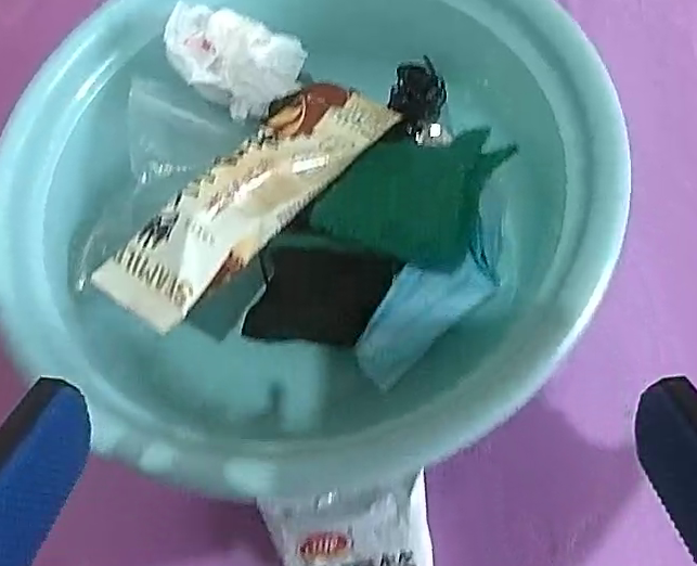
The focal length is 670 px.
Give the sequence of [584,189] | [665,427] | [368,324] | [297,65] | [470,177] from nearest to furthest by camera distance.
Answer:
1. [665,427]
2. [584,189]
3. [470,177]
4. [368,324]
5. [297,65]

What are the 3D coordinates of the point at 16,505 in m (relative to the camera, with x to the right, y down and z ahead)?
(-0.049, 0.035, 0.087)

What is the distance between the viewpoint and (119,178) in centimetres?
32.1

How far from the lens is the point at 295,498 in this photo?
7.83 inches

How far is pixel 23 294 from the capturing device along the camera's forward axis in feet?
0.817

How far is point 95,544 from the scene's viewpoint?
29.0 cm

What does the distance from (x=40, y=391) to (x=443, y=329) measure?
0.202 meters

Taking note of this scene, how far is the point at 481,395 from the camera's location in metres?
0.204

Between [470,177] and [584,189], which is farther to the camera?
[470,177]

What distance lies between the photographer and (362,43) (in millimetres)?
334

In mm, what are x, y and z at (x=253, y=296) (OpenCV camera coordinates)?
(-46, 7, 323)

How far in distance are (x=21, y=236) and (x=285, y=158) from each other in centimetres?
12.2

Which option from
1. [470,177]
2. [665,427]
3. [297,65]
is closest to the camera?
[665,427]

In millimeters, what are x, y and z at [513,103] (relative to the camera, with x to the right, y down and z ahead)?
(76, -81, 291)

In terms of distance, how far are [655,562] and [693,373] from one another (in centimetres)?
8.8

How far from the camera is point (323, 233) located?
11.24 inches

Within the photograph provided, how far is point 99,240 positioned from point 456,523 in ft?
0.672

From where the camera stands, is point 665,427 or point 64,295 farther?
point 64,295

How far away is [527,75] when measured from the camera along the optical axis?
0.910ft

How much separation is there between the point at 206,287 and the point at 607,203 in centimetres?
15.5

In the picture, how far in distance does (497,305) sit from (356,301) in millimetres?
60

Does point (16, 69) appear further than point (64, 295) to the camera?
Yes

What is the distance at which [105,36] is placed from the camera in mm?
299
